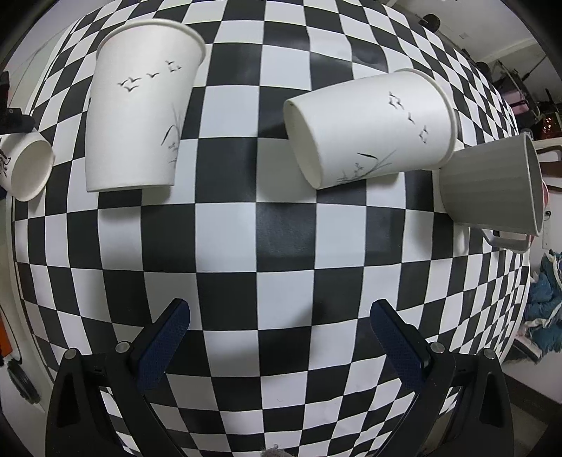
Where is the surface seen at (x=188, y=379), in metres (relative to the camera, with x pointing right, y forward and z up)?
(-0.074, 0.138, -0.115)

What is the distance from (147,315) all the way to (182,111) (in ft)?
0.45

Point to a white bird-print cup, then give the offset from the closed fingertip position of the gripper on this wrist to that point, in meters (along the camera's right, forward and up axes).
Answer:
(141,113), offset (-0.063, -0.059, 0.093)

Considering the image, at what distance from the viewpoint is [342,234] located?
5.83 inches

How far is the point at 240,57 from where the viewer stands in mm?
123

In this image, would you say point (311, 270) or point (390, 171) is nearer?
point (390, 171)

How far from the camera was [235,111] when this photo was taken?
0.422ft

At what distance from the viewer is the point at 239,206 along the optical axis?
0.443 feet

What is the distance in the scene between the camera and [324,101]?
8.5 cm

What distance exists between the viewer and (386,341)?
0.09m

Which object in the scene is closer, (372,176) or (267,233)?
(372,176)

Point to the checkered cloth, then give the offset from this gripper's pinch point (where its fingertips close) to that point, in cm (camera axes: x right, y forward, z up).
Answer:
[281, 246], offset (0.0, 1.2, 3.1)

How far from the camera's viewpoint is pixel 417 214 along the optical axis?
0.16 meters

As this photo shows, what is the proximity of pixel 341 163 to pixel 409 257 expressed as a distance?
0.385ft

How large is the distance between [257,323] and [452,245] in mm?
203

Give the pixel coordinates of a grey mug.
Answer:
(492, 186)

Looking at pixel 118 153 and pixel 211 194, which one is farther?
pixel 211 194

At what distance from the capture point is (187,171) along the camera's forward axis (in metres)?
0.13

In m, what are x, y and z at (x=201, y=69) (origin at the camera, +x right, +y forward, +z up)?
(-0.060, 0.120, 0.129)

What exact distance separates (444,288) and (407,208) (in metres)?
0.10
